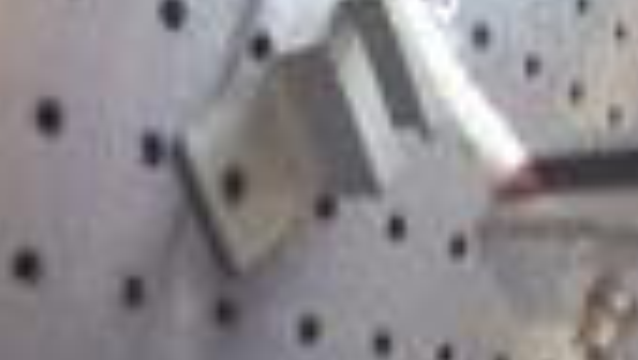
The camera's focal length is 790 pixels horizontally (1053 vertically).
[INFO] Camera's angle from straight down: 35 deg
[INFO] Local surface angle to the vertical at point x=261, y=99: 90 deg
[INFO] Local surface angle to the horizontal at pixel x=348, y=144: 89 deg
